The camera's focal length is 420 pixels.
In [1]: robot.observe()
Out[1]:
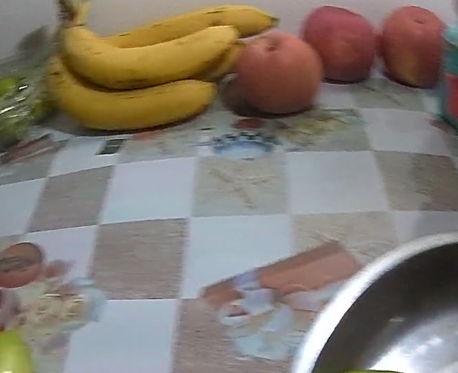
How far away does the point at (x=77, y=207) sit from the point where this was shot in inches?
12

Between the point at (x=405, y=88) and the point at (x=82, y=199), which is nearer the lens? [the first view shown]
point at (x=82, y=199)

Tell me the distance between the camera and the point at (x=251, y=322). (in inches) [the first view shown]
9

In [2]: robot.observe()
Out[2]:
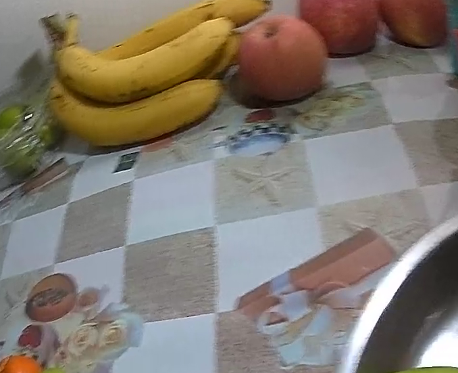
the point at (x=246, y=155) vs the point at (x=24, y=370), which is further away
point at (x=246, y=155)

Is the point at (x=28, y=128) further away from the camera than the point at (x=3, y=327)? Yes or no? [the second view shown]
yes

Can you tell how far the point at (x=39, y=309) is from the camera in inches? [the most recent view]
11

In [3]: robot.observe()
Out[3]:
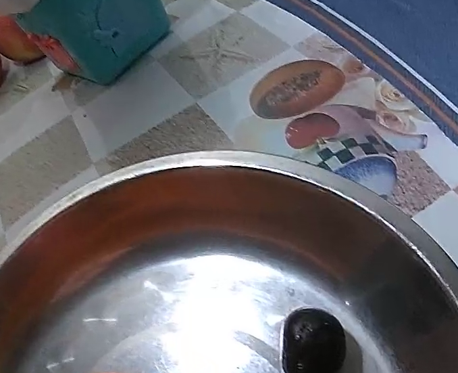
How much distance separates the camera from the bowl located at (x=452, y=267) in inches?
5

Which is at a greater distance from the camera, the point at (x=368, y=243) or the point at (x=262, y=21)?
point at (x=262, y=21)

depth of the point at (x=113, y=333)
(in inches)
7

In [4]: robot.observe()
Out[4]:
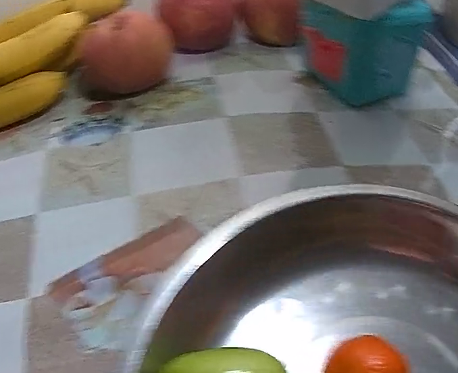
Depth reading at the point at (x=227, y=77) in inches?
14

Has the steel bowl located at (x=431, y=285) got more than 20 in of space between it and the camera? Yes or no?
no

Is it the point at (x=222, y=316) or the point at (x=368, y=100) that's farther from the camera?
point at (x=368, y=100)

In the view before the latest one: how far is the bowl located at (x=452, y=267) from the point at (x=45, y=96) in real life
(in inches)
11

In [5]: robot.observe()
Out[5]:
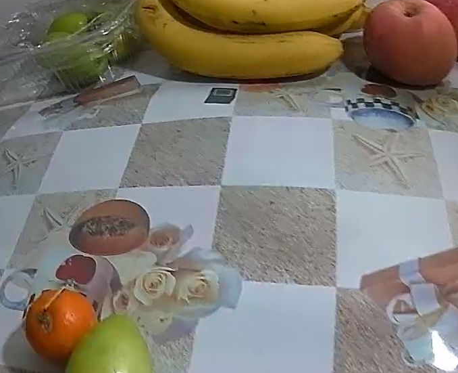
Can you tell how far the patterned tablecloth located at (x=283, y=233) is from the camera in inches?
9

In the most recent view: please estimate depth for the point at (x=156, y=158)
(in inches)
11

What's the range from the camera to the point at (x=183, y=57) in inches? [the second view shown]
13

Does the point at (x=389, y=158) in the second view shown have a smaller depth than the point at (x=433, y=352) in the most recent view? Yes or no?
no

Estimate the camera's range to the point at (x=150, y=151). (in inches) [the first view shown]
13

